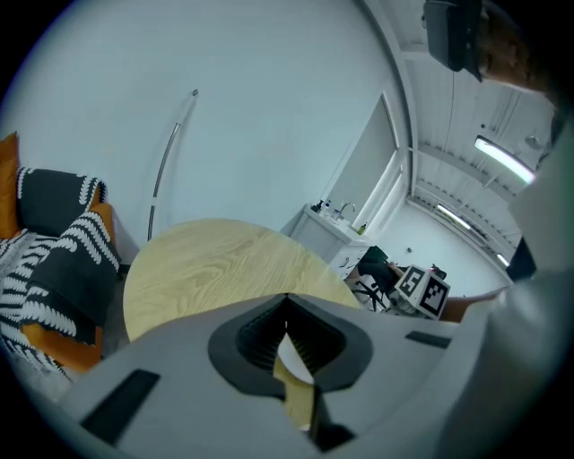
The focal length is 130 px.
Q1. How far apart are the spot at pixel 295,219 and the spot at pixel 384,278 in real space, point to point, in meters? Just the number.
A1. 1.47

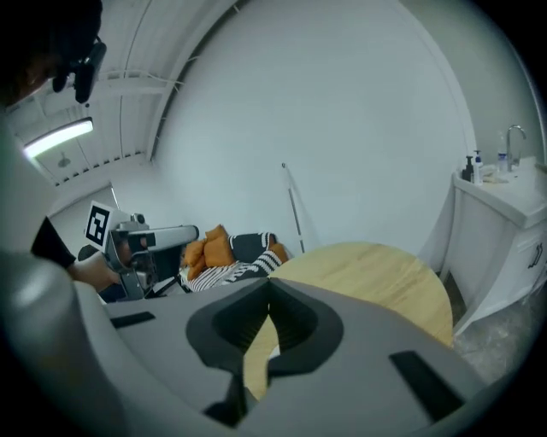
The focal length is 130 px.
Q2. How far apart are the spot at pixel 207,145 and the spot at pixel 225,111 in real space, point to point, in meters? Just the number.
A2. 0.41

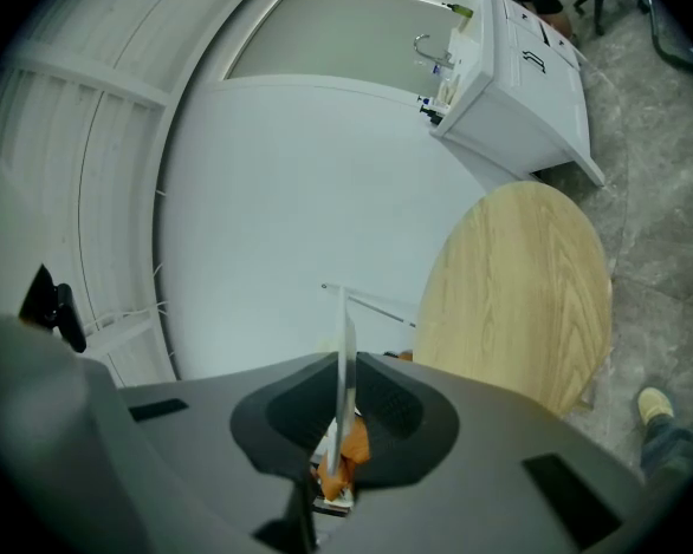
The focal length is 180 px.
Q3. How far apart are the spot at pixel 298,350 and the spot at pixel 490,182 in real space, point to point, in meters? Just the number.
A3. 1.63

